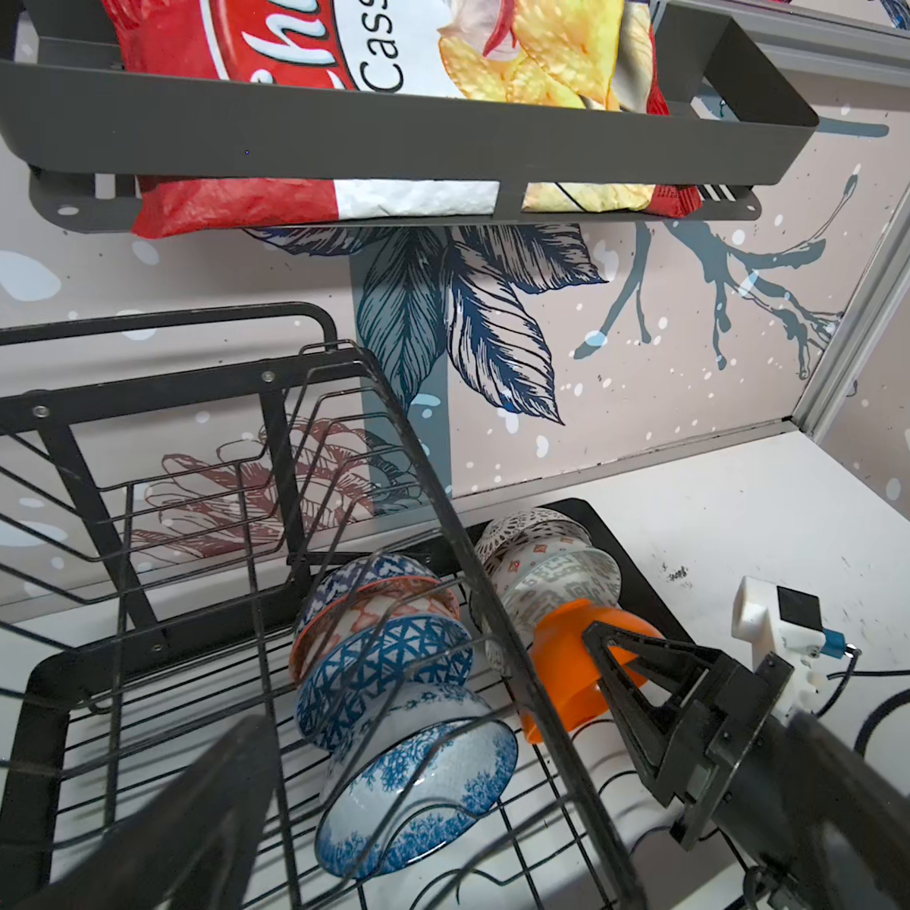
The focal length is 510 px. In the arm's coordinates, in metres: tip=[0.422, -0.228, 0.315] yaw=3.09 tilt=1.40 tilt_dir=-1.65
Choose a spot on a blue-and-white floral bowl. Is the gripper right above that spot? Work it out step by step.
Blue-and-white floral bowl: pixel (420, 779)
Spot straight below the gripper: below the image
Error right in the image ≈ -0.027 m
Error up in the image ≈ 0.080 m
Image right, in the arm's axes = (cos(yaw), sin(yaw)) = (cos(3.09), sin(3.09)) = (-0.999, 0.052)
Image up, in the arm's axes = (-sin(yaw), cos(yaw)) = (-0.052, -0.999)
Move = error right × image right + error up × image up = -0.027 × (-0.999, 0.052) + 0.080 × (-0.052, -0.999) = (0.023, -0.081) m
New position = tip + move = (0.422, -0.228) + (0.023, -0.081) = (0.445, -0.309) m
Length of the move = √(0.023² + (-0.081)²) = 0.084 m
Lined up (within 0.02 m)? 0.084 ≥ 0.02, so no
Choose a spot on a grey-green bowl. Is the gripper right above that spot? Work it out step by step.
Grey-green bowl: pixel (566, 586)
Spot straight below the gripper: below the image
Error right in the image ≈ 0.063 m
Error up in the image ≈ 0.200 m
Image right, in the arm's axes = (cos(yaw), sin(yaw)) = (cos(3.09), sin(3.09)) = (-0.999, 0.052)
Image up, in the arm's axes = (-sin(yaw), cos(yaw)) = (-0.052, -0.999)
Move = error right × image right + error up × image up = 0.063 × (-0.999, 0.052) + 0.200 × (-0.052, -0.999) = (-0.073, -0.197) m
New position = tip + move = (0.422, -0.228) + (-0.073, -0.197) = (0.349, -0.425) m
Length of the move = √((-0.073)² + (-0.197)²) = 0.210 m
Lined up (within 0.02 m)? 0.210 ≥ 0.02, so no
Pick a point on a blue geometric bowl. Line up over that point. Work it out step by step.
Blue geometric bowl: pixel (387, 669)
Spot straight below the gripper: below the image
Error right in the image ≈ -0.052 m
Error up in the image ≈ 0.122 m
Image right, in the arm's axes = (cos(yaw), sin(yaw)) = (cos(3.09), sin(3.09)) = (-0.999, 0.052)
Image up, in the arm's axes = (-sin(yaw), cos(yaw)) = (-0.052, -0.999)
Move = error right × image right + error up × image up = -0.052 × (-0.999, 0.052) + 0.122 × (-0.052, -0.999) = (0.046, -0.125) m
New position = tip + move = (0.422, -0.228) + (0.046, -0.125) = (0.468, -0.353) m
Length of the move = √(0.046² + (-0.125)²) = 0.133 m
Already lined up (within 0.02 m)? 0.133 ≥ 0.02, so no
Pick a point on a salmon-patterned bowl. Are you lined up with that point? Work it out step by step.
Salmon-patterned bowl: pixel (376, 604)
Spot straight below the gripper: below the image
Error right in the image ≈ -0.066 m
Error up in the image ≈ 0.156 m
Image right, in the arm's axes = (cos(yaw), sin(yaw)) = (cos(3.09), sin(3.09)) = (-0.999, 0.052)
Image up, in the arm's axes = (-sin(yaw), cos(yaw)) = (-0.052, -0.999)
Move = error right × image right + error up × image up = -0.066 × (-0.999, 0.052) + 0.156 × (-0.052, -0.999) = (0.058, -0.159) m
New position = tip + move = (0.422, -0.228) + (0.058, -0.159) = (0.480, -0.387) m
Length of the move = √(0.058² + (-0.159)²) = 0.169 m
Lined up (within 0.02 m)? 0.169 ≥ 0.02, so no
